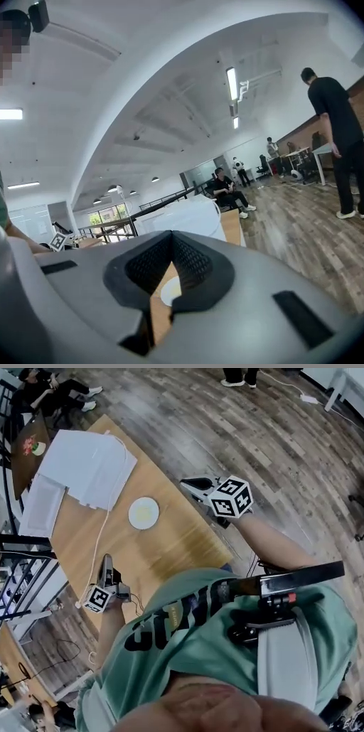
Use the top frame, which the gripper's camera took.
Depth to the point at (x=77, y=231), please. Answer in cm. 328.5 cm.
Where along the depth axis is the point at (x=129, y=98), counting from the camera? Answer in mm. It's about 885 mm away.
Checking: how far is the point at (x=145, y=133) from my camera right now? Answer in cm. The camera is 414.5 cm from the point at (x=145, y=133).
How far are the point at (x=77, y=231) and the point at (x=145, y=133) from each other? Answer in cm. Estimated: 532.5 cm.
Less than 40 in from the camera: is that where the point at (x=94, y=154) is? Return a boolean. false
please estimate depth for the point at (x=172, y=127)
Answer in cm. Roughly 432.1 cm.
